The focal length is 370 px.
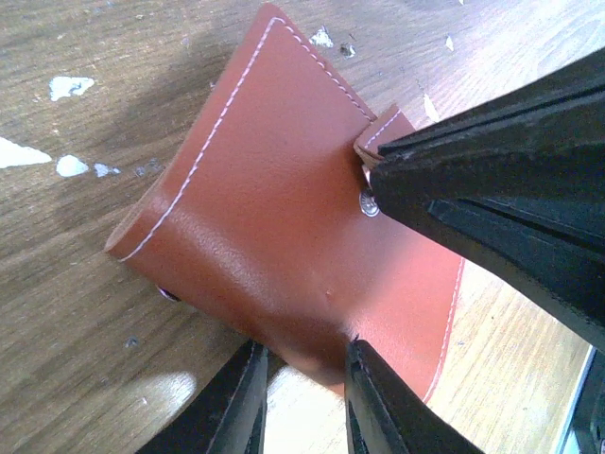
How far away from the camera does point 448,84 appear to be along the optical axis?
0.16m

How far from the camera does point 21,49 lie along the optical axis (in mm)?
69

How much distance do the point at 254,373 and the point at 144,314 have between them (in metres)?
0.03

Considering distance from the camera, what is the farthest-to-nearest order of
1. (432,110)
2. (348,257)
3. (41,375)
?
1. (432,110)
2. (348,257)
3. (41,375)

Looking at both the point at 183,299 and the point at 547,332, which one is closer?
the point at 183,299

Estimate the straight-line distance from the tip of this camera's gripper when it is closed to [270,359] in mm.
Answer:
11

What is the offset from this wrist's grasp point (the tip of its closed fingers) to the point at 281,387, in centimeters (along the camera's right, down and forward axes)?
(-0.6, 0.9, 0.8)

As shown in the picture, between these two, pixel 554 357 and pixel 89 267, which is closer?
pixel 89 267

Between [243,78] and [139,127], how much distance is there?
2.5 centimetres

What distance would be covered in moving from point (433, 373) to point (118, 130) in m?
0.12

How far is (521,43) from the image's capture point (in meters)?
0.21

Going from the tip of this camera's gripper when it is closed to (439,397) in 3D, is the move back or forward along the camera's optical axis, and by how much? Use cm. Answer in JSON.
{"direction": "forward", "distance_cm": 5.5}

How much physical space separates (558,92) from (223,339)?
8.7 centimetres

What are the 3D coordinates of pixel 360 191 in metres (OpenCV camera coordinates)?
(0.016, -0.011, 0.101)

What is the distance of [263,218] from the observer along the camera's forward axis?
0.08 metres

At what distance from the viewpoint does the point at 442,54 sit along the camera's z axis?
0.517ft

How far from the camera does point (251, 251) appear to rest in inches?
3.07

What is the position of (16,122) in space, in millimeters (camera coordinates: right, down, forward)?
(-53, -20, 68)

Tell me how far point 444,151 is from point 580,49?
0.29 m

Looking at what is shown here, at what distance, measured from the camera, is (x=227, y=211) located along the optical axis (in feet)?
0.25

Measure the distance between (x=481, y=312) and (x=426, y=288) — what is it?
0.239ft

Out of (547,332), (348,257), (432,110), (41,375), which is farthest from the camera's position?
(547,332)

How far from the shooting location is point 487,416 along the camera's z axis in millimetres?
175

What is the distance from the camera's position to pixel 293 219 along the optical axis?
0.09m

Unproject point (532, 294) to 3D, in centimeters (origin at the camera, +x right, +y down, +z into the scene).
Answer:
(5.1, 1.4, 8.0)

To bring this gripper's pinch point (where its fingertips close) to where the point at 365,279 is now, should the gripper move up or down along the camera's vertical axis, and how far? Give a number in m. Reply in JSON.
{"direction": "up", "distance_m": 0.021}
